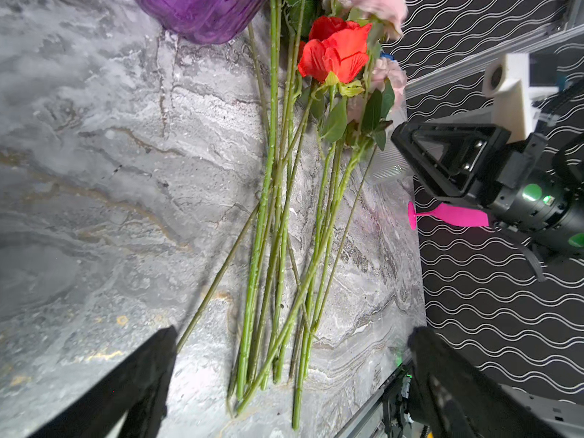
1. Up or down in my own frame, to aim at the red rose located at x=334, y=52?
1) down 2) up
2)
2. my fingertips and the thin stem located at x=248, y=222: how far apart?
1) 5 inches 2) 1 inch 3) 11 inches 4) 2 inches
1)
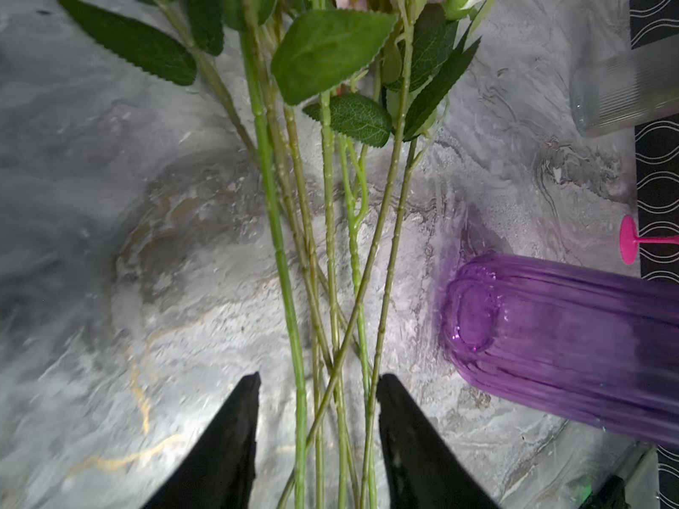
3. Up or down in my own frame, to aim at the serrated cloth leaf located at x=142, y=45?
1) down 2) up
2)
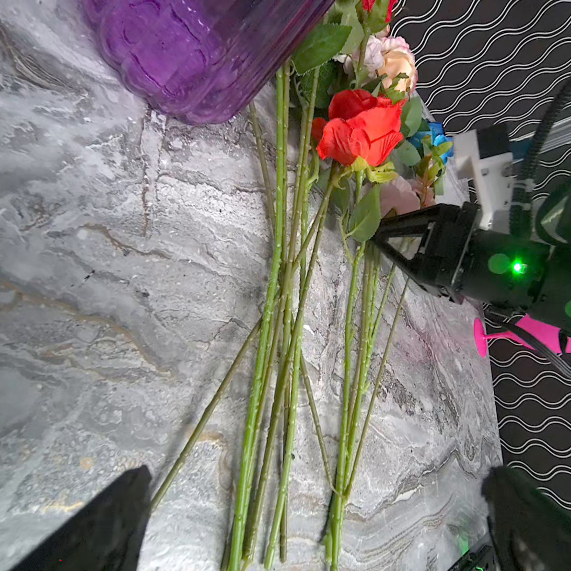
4. Up or down in my own frame, to aim at the red rose located at x=362, y=131?
1) up 2) down
1)
